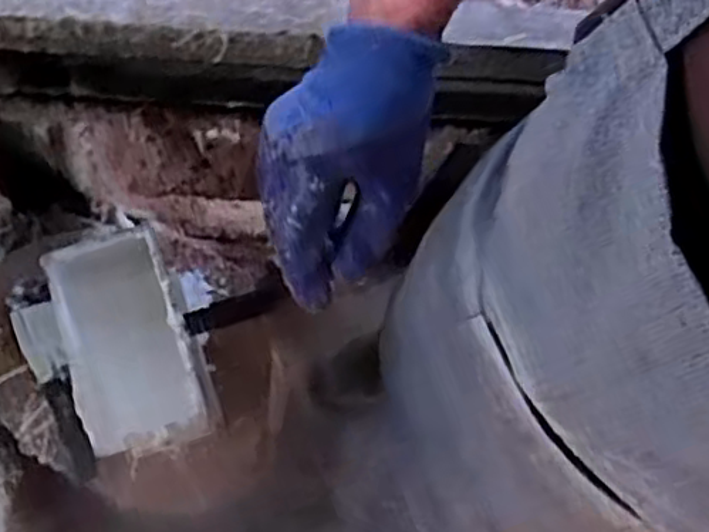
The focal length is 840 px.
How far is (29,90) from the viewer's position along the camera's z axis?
2.245 ft

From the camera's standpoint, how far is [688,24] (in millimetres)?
284

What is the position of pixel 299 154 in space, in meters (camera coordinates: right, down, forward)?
(-0.028, -0.057, 0.428)

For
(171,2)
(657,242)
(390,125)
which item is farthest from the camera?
(171,2)

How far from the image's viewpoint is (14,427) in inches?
35.24

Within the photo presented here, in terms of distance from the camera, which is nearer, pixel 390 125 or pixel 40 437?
pixel 390 125

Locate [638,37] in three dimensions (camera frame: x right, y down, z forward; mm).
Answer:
(101, -81, 305)

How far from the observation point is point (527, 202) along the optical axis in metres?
0.418

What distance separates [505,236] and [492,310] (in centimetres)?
6.3

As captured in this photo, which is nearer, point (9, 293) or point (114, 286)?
point (114, 286)

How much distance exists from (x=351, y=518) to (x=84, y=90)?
89.4 centimetres

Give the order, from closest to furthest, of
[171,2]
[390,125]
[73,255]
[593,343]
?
[593,343] → [390,125] → [171,2] → [73,255]

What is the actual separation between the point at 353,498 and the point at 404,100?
103.8cm

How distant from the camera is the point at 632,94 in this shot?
0.312 m

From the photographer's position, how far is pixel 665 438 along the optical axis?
0.388 meters

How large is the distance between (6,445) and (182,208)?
40.6 cm

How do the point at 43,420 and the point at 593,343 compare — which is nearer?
the point at 593,343

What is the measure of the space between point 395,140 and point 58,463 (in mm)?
623

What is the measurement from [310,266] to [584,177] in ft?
0.531

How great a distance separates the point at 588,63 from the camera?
334mm

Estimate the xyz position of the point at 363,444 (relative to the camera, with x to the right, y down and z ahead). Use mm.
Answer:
(14, 292, 1380)

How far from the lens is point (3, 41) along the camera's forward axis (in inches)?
22.33

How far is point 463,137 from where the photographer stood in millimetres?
742
